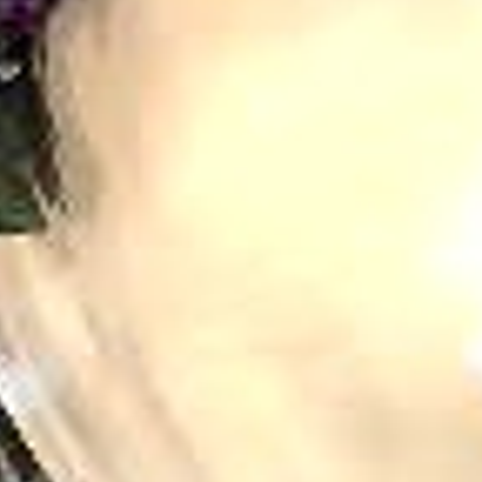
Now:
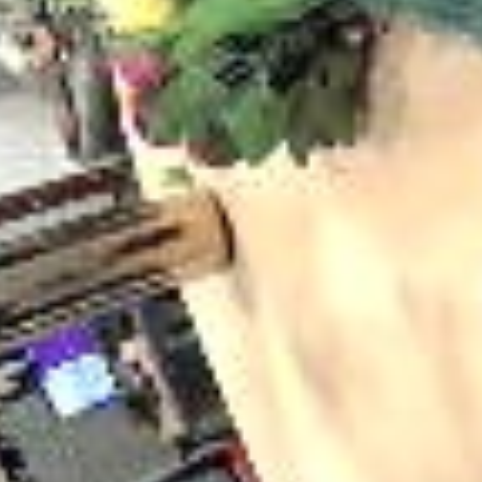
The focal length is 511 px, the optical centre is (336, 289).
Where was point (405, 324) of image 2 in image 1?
[116, 362]
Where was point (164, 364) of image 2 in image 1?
out of view
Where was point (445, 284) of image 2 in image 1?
[129, 314]
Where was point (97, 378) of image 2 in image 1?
out of view
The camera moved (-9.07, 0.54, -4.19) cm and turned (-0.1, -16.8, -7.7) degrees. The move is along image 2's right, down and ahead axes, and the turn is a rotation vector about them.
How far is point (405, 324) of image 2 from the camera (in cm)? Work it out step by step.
In image 1: (116, 362)
Lens distortion: too large to triangulate
Depth by eye ≈ 34.2 cm
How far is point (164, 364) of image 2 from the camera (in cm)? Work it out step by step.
In image 1: out of view, so can't triangulate
Depth by eye ≈ 154.2 cm
